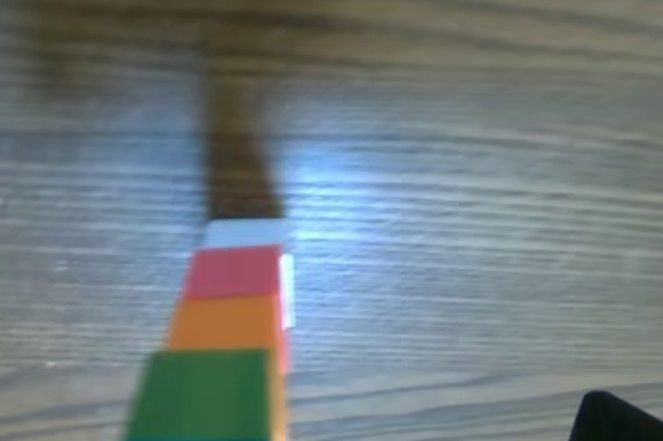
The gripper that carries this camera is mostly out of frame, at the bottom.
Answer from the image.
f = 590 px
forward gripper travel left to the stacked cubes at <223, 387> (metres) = 0.013
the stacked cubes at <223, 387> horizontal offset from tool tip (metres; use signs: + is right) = -0.012
